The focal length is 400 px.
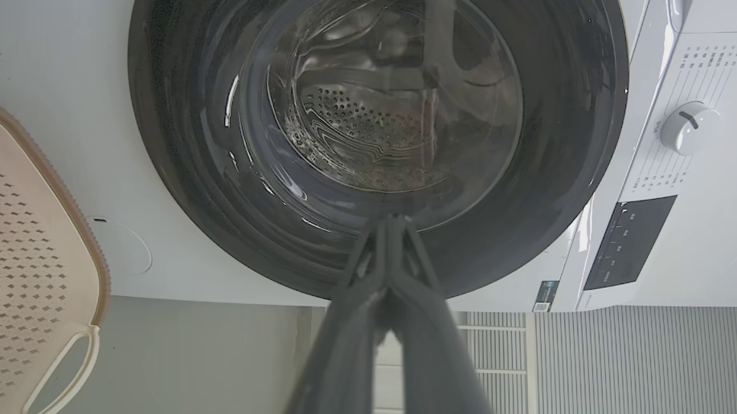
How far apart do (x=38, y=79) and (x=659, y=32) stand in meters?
0.648

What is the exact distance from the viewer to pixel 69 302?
485 millimetres

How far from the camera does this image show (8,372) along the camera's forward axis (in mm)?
429

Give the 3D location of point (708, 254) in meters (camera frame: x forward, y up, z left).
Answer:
(0.541, -0.071, -0.498)

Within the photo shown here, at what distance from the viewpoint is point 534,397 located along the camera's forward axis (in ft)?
5.240

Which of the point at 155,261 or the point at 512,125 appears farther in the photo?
the point at 155,261

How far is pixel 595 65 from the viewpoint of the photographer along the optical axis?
33.9 cm

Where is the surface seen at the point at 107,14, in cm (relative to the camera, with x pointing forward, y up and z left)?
(39.8, 19.1, 25.7)

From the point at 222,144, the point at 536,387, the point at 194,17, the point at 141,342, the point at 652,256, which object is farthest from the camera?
the point at 536,387

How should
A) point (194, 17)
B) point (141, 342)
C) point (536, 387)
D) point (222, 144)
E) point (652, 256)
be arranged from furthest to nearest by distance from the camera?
point (536, 387), point (141, 342), point (652, 256), point (222, 144), point (194, 17)

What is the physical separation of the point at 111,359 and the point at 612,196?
0.828 meters

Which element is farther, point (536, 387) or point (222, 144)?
point (536, 387)

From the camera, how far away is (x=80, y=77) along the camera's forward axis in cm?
44.1

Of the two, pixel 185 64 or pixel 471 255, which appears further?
pixel 471 255

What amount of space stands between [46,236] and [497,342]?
1614 millimetres

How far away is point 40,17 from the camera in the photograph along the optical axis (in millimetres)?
407

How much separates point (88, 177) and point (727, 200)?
828mm

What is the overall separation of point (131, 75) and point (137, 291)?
1.257 ft

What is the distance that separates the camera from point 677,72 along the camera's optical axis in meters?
0.373

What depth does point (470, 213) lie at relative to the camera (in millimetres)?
475

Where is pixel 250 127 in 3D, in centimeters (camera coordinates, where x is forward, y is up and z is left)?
(46.9, 9.3, 13.7)

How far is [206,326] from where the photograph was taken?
1018mm

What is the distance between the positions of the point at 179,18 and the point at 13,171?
0.233 m
